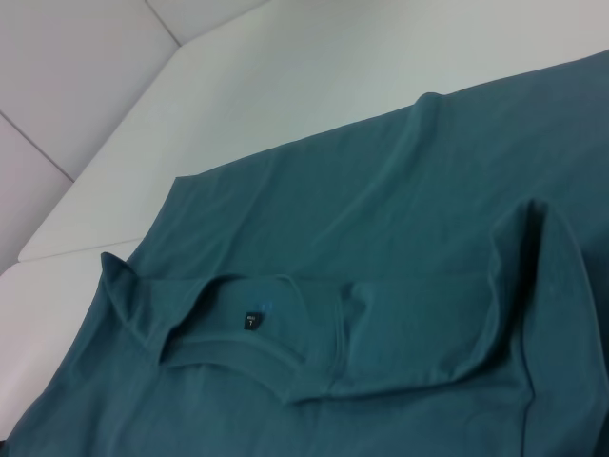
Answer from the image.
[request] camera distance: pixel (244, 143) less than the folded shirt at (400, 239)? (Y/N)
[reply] N.
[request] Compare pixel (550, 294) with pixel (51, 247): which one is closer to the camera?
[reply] pixel (550, 294)
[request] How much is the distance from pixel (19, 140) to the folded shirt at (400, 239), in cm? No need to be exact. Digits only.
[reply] 82
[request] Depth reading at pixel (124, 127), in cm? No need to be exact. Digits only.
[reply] 108
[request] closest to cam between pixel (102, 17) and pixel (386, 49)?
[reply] pixel (386, 49)
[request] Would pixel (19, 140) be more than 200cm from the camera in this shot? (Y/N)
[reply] N.
